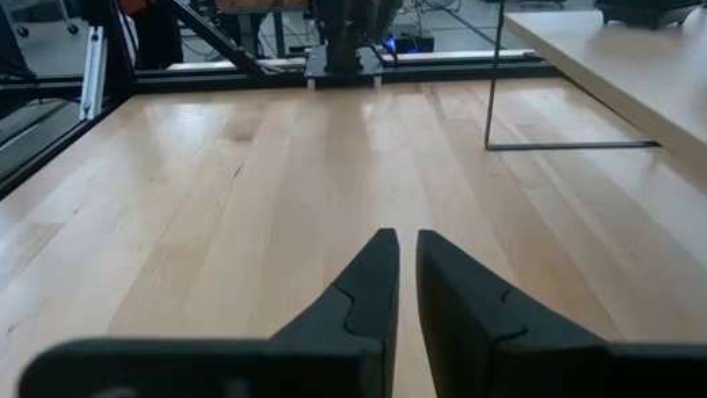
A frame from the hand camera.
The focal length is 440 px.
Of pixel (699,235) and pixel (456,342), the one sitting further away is pixel (699,235).
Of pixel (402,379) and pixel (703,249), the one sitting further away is pixel (703,249).
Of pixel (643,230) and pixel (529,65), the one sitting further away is pixel (529,65).
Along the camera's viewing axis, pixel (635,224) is 382 mm out.
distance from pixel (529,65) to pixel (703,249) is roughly 463 mm
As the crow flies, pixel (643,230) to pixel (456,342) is 381 mm.
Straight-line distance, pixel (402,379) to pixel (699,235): 295 mm.
